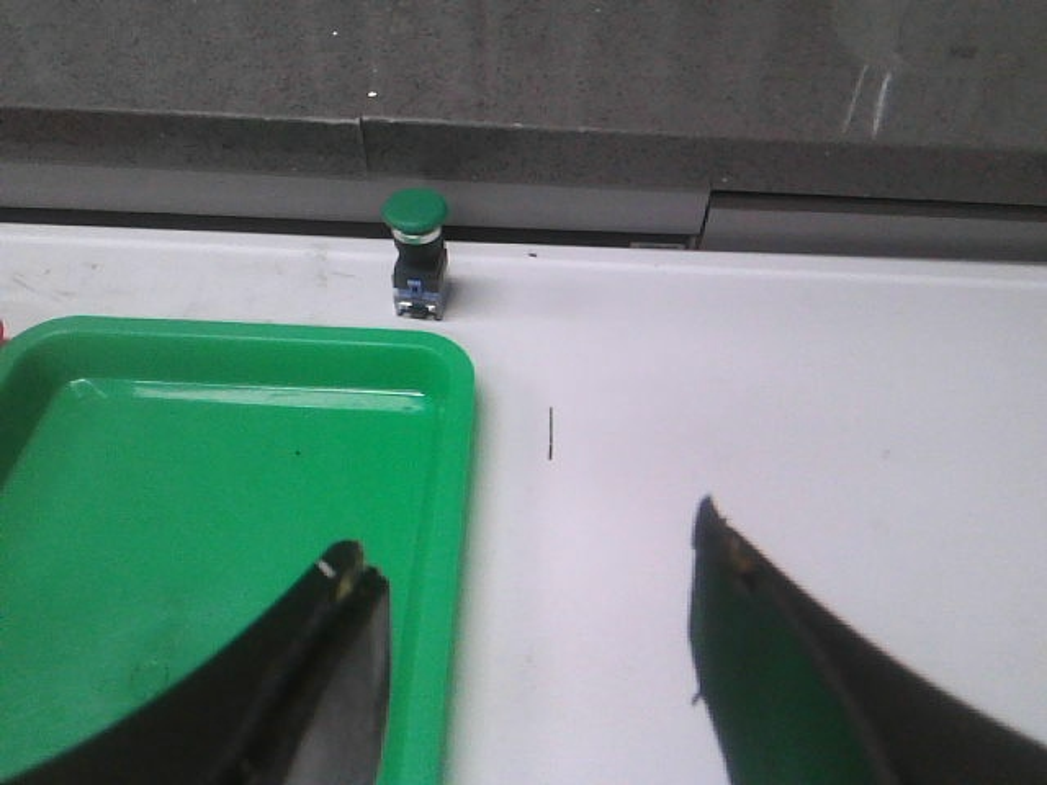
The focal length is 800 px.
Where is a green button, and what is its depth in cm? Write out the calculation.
Position in the image: (416, 211)
Edge pixels: (381, 211), (447, 211)
Size in pixels = 447 - 381 = 66 px
Actual size ≈ 3.8 cm
Depth = focal length · actual size / size in pixels = 800 · 3.8 / 66 = 46.1 cm
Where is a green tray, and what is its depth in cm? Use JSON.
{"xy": [187, 458], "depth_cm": 43.2}
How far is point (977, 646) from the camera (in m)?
0.375
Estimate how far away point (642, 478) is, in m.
0.434
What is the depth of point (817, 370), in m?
0.491
